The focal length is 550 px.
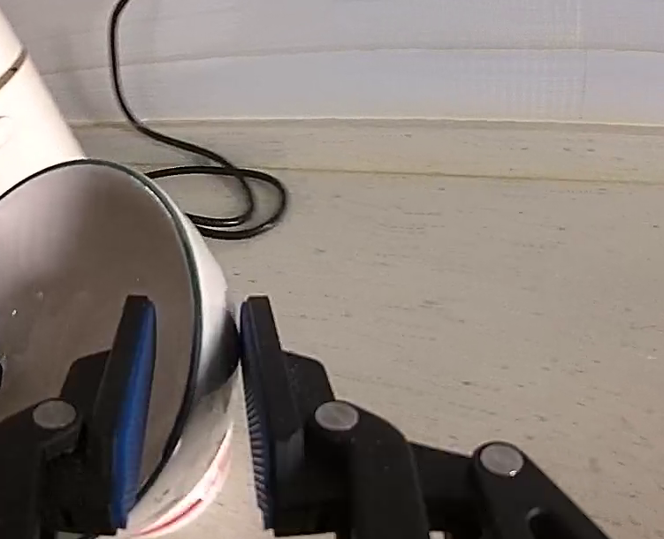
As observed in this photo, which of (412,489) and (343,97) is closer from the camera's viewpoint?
(412,489)

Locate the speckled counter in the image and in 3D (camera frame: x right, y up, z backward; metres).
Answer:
[545,287], at (0.126, -0.014, -0.304)

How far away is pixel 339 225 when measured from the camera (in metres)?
0.372

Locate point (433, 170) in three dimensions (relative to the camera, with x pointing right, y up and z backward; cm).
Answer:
(7.6, 6.9, -39.3)

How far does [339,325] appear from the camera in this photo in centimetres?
31.4

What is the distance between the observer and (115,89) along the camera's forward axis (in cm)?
42.8

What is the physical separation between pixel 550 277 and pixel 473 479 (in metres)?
0.255

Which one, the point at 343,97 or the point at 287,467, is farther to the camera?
the point at 343,97

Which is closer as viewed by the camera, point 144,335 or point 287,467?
point 287,467

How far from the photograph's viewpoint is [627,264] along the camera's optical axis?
0.300 metres

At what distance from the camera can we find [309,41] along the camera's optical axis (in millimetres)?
376

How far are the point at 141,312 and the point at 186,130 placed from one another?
37.2 centimetres

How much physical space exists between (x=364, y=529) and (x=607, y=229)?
12.42 inches

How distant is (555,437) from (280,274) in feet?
0.647

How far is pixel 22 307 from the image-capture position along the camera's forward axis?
0.155 m

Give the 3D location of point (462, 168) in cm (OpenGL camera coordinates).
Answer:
(9.6, 6.9, -38.5)

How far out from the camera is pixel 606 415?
0.243 m

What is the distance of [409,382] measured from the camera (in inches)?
11.06
